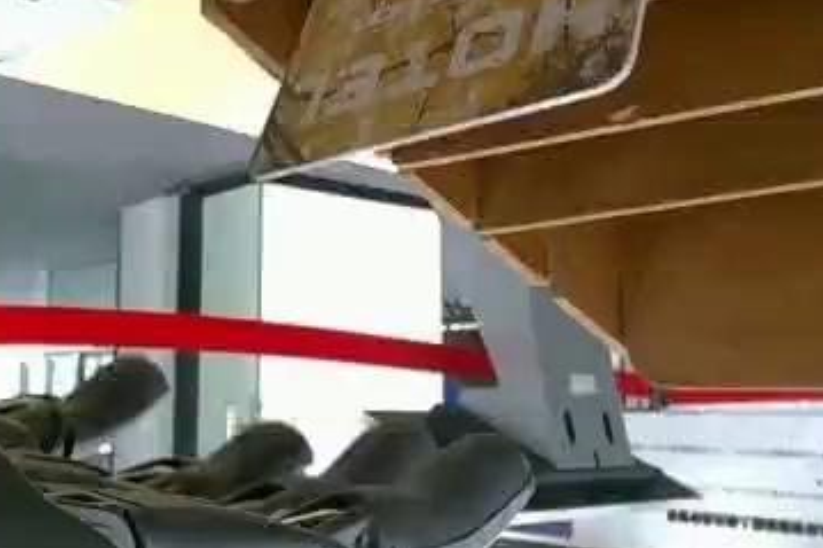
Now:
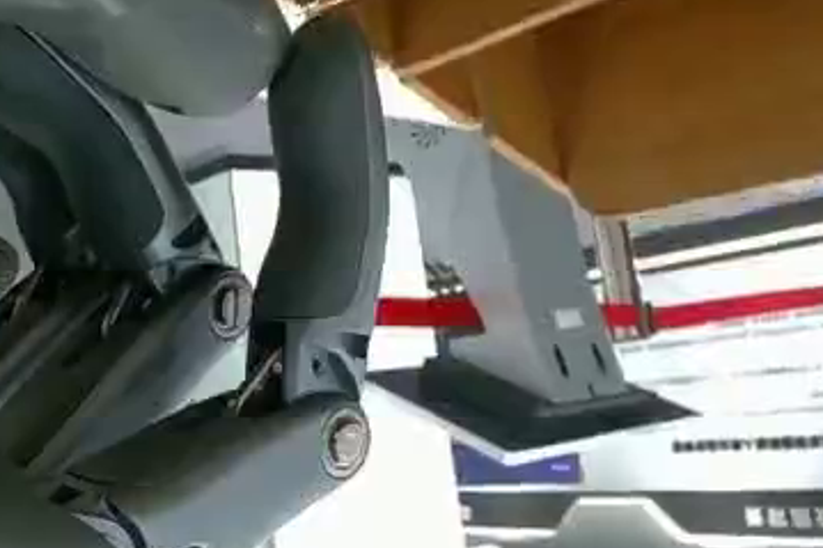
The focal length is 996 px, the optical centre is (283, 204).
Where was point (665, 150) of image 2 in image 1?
[725, 332]
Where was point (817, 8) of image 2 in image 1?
out of view
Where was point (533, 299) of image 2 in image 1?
[550, 361]
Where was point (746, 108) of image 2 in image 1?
[810, 308]
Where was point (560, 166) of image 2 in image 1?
[619, 330]
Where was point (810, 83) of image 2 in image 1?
out of view
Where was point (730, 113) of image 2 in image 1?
[793, 309]
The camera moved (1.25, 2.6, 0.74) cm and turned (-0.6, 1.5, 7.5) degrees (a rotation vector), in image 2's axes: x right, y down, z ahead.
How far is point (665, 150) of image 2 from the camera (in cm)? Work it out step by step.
In image 1: (725, 332)
Lens distortion: small
Without the rotation = (725, 332) rotated by (0.6, -1.5, -7.5) degrees = (706, 264)
Parallax in y = 264 - 150 = 114 px
Pixels from centre = 264 - 204 = 60 px
Depth = (focal length * move down - pixels from centre * move ahead) / parallax = (996 * 2.6 - 60 * 0.74) / 114 = (2589.6 - 44.4) / 114 = 2545.2 / 114 = 22.3 cm
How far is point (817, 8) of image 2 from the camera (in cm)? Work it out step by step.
In image 1: out of view, so can't triangulate
Depth by eye: about 20.2 cm
